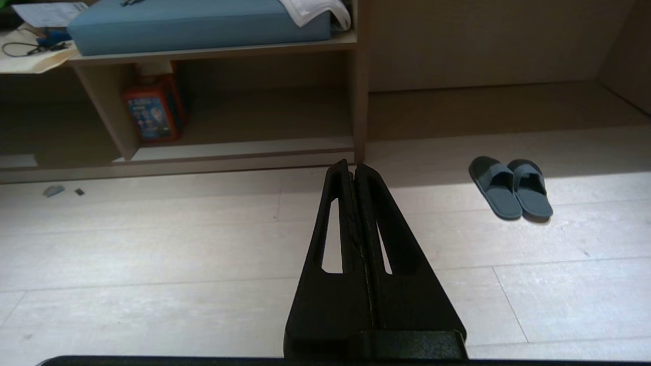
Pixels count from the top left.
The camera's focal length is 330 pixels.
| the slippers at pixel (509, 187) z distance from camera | 102.0 centimetres |
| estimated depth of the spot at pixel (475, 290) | 79.5 centimetres |
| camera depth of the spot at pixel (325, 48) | 91.0 centimetres |
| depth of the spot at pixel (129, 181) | 115.5 centimetres |
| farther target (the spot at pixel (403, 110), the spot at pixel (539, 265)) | the spot at pixel (403, 110) |
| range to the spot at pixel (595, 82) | 151.4 centimetres |
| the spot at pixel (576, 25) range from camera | 137.2 centimetres |
